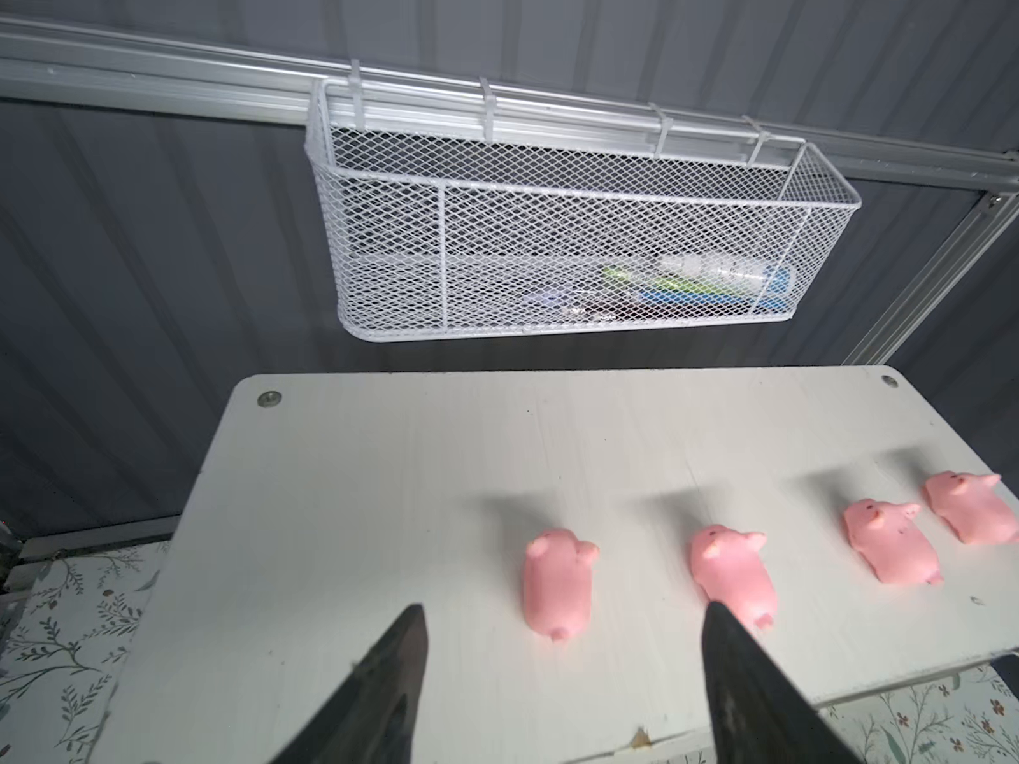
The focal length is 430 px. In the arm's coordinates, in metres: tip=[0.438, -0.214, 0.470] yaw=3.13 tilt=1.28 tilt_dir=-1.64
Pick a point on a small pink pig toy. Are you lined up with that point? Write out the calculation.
Small pink pig toy: pixel (964, 500)
Where the gripper would land, going straight down: (516, 732)
Offset right in the image ≈ 0.264 m
Offset up in the image ≈ 0.106 m
Image right, in the arm's axes = (cos(yaw), sin(yaw)) = (cos(3.13), sin(3.13)) = (-1.000, 0.012)
Image up, in the arm's axes = (-sin(yaw), cos(yaw)) = (-0.012, -1.000)
Move = offset right × image right + offset up × image up = 0.264 × (-1.000, 0.012) + 0.106 × (-0.012, -1.000) = (-0.265, -0.103) m
Target = tip + move = (0.438, -0.214) + (-0.265, -0.103) = (0.173, -0.317) m
Distance to move = √((-0.265)² + (-0.103)²) = 0.284 m
Lined up (within 0.02 m)? 0.284 ≥ 0.02, so no
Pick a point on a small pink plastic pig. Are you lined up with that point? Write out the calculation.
Small pink plastic pig: pixel (726, 566)
Where the gripper would land, going straight down: (516, 732)
Offset right in the image ≈ 0.094 m
Offset up in the image ≈ 0.057 m
Image right, in the arm's axes = (cos(yaw), sin(yaw)) = (cos(3.13), sin(3.13)) = (-1.000, 0.012)
Image up, in the arm's axes = (-sin(yaw), cos(yaw)) = (-0.012, -1.000)
Move = offset right × image right + offset up × image up = 0.094 × (-1.000, 0.012) + 0.057 × (-0.012, -1.000) = (-0.095, -0.056) m
Target = tip + move = (0.438, -0.214) + (-0.095, -0.056) = (0.343, -0.270) m
Distance to move = √((-0.095)² + (-0.056)²) = 0.110 m
Lined up (within 0.02 m)? 0.110 ≥ 0.02, so no
